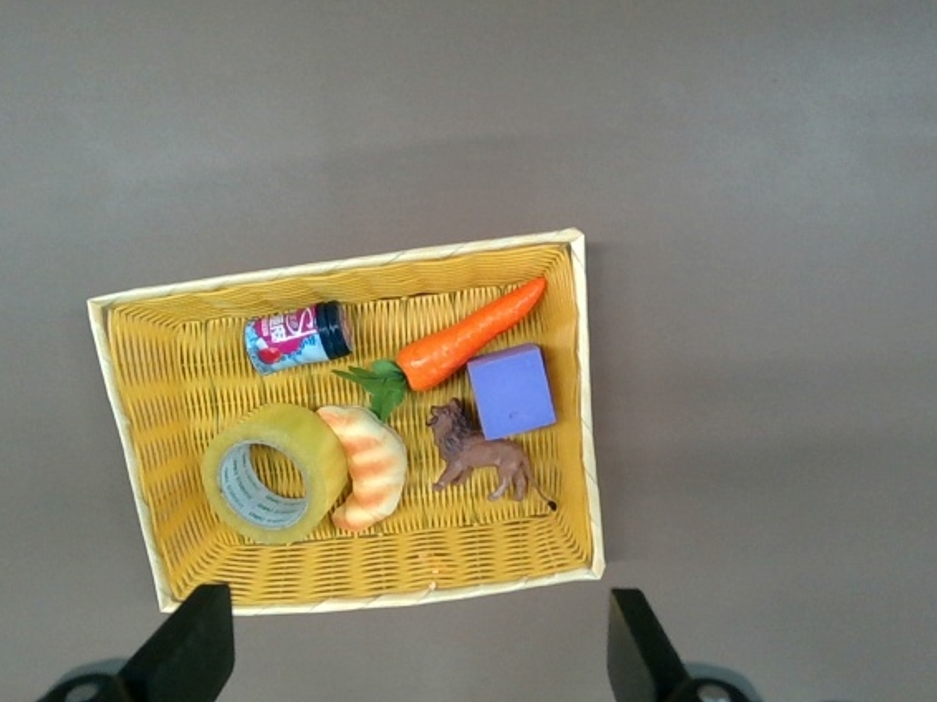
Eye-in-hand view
With respect to the fingertips, the striped croissant toy at (374, 449) shows up on the left side of the frame.
Relative to the tape, the purple block at (510, 388) is on the right in the image.
Moving the toy carrot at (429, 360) over to the tape requires a horizontal shift in the frame to the left.
The answer for where the tape is vertically in the image relative to the toy carrot is down.
